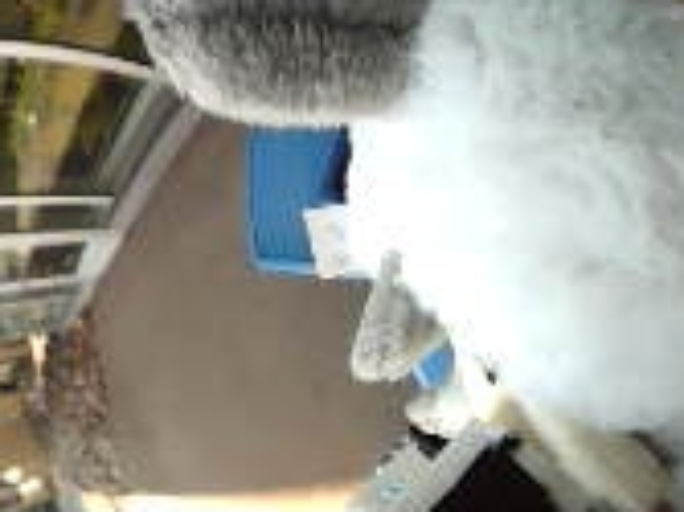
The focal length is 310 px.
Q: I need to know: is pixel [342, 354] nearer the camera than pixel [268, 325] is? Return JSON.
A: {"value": true}
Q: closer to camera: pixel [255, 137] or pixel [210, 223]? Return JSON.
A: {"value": "pixel [255, 137]"}
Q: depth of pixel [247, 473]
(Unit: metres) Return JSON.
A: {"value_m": 1.60}
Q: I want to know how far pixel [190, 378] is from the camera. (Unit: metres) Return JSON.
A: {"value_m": 1.88}
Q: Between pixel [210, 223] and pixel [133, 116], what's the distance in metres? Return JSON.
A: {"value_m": 0.85}
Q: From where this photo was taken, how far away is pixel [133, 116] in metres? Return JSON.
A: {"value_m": 1.59}
